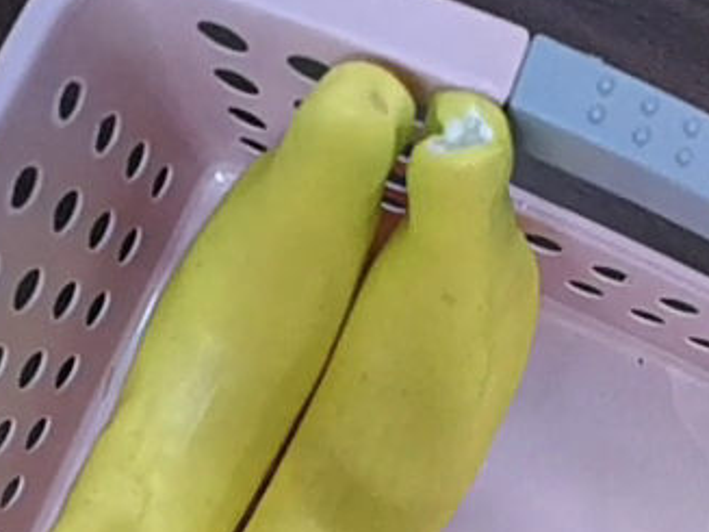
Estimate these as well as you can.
[request] Point (50,48) — depth?
A: 71.5 centimetres
B: 9.1 centimetres
C: 36.0 centimetres
D: 18.1 centimetres
[reply] B
[request] does point (384,118) sit closer to the lens than point (413,348) does
A: No
B: Yes
[reply] B
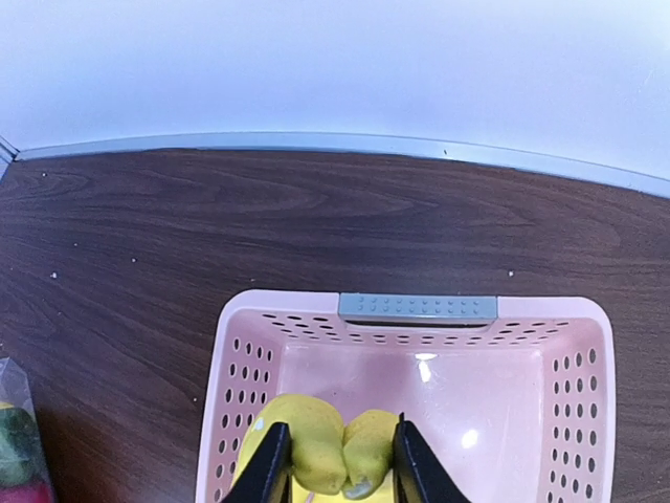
[request] Point (260,127) — depth?
A: 25.0 centimetres
B: 50.5 centimetres
C: 71.7 centimetres
D: 35.6 centimetres
[reply] D
[request] does point (179,440) sit closer to the lens than point (53,358) does
A: Yes
B: No
[reply] A
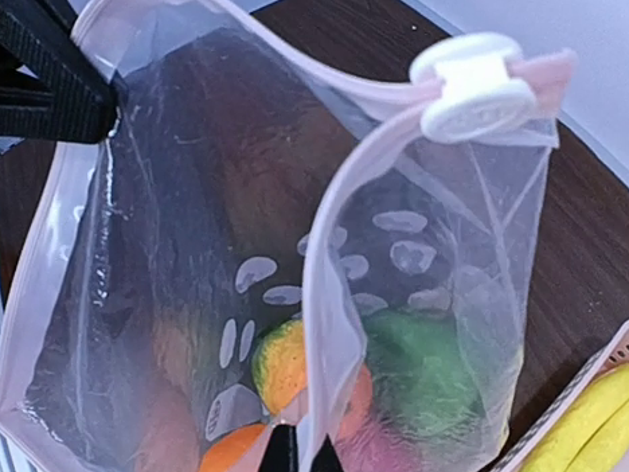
[request] Point (67,203) — depth?
A: 6.7 centimetres
B: 17.8 centimetres
C: 11.0 centimetres
[reply] C
[request] does point (574,207) sit closer to the lens than point (273,445) does
A: Yes
B: No
[reply] B
